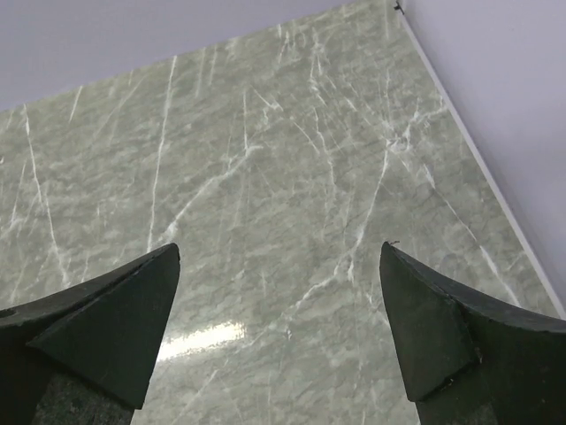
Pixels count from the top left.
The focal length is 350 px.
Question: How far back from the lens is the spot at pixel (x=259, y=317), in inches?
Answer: The distance from the camera to the spot at pixel (x=259, y=317) is 14.6 in.

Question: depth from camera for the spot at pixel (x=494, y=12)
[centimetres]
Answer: From the viewpoint of this photo, the spot at pixel (x=494, y=12) is 34.6 cm away.

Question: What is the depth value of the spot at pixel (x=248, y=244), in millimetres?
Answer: The spot at pixel (x=248, y=244) is at a depth of 400 mm.

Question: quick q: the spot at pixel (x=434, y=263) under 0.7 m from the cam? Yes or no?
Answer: yes

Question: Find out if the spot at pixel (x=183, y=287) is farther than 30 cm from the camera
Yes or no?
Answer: yes

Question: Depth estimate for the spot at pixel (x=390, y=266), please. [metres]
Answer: The spot at pixel (x=390, y=266) is at a depth of 0.134 m.

